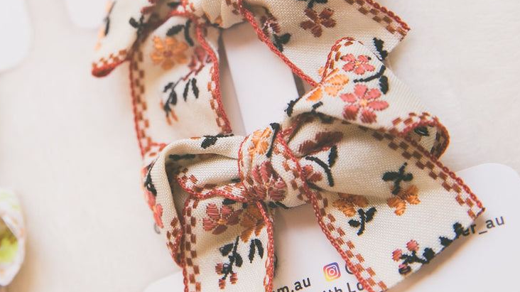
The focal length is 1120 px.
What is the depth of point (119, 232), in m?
0.271
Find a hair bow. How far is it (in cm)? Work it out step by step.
Position in the image: (313, 168)
Edges: (168, 245), (445, 140)
Size in the image = √((445 − 168)² + (245 − 140)²) = 296 px
Actual size ≈ 6.2 cm
Distance = focal length × actual size / size in the image = 1120 × 6.2 / 296 = 23.5 cm
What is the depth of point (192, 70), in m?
0.260
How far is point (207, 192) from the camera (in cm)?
24.5
